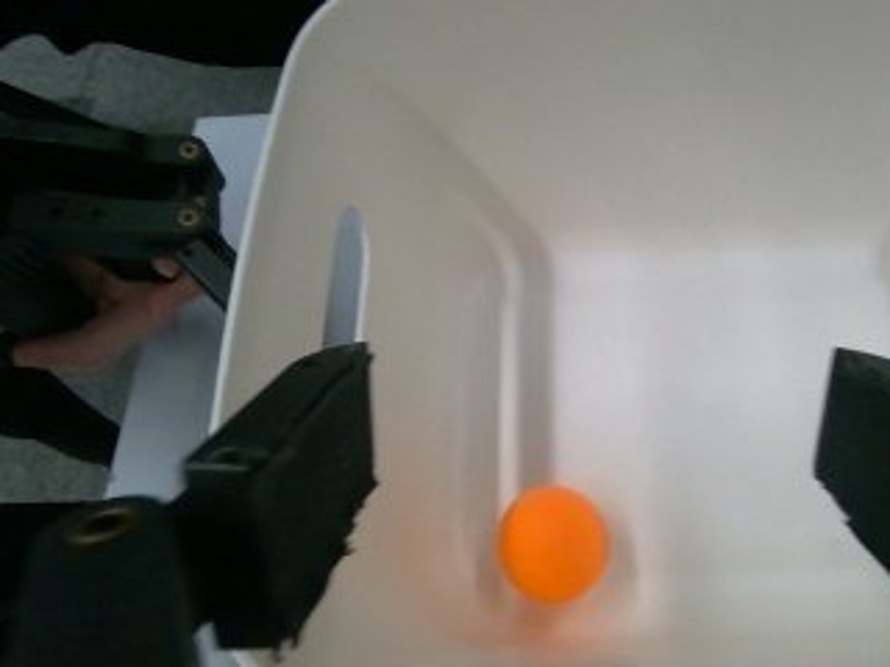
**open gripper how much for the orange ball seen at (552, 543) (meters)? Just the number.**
0.040

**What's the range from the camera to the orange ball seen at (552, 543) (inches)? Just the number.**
8.4

